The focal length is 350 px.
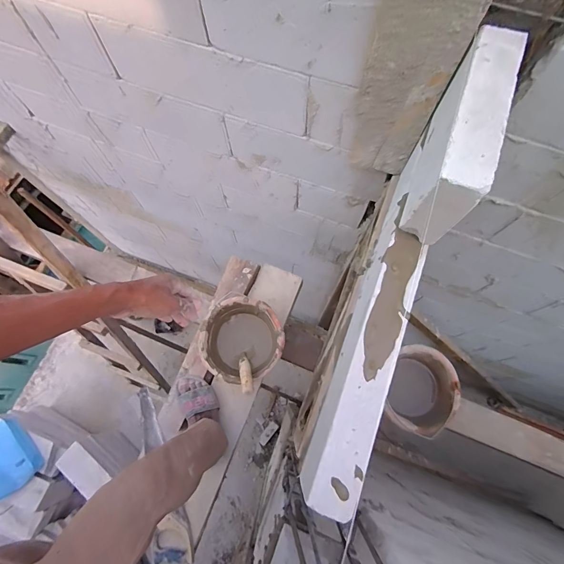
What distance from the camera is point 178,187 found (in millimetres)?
1620

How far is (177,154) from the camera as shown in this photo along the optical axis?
133.3cm

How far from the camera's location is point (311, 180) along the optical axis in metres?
1.18

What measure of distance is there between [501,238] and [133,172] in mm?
1543

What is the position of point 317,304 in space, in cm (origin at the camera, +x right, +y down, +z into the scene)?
(27.0, 16.7, 260.5)

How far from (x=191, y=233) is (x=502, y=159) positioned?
1.77 metres

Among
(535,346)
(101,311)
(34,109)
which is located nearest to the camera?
(101,311)

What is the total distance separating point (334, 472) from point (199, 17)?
0.97 metres

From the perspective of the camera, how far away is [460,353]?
2.31 m

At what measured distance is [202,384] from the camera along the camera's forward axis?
45.63 inches

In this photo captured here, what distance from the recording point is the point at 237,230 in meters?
1.80

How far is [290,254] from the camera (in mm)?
1872

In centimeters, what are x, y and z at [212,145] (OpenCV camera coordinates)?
(-23.8, -47.1, 119.1)

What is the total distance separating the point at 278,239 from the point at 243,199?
0.33 meters

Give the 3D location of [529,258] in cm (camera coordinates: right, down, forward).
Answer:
(79.9, -7.5, 111.9)

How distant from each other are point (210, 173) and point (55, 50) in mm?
584

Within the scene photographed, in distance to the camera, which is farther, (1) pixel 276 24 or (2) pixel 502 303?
(2) pixel 502 303

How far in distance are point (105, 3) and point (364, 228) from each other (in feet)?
3.31

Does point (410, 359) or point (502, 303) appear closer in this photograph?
point (410, 359)

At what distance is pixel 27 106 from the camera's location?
1.43 meters

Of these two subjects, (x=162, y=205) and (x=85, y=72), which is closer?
(x=85, y=72)

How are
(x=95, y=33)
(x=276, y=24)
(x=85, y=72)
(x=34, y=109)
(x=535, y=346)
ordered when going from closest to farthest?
1. (x=276, y=24)
2. (x=95, y=33)
3. (x=85, y=72)
4. (x=34, y=109)
5. (x=535, y=346)

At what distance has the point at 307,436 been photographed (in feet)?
2.46
